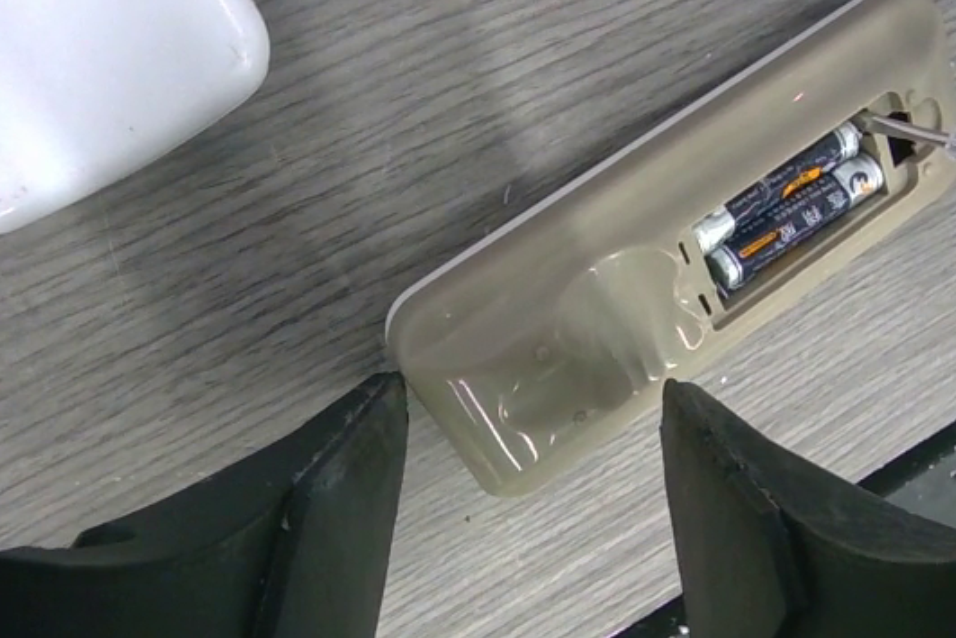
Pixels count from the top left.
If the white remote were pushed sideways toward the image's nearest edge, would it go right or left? left
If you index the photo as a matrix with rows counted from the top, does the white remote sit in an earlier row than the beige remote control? yes
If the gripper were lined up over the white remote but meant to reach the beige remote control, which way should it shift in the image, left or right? right
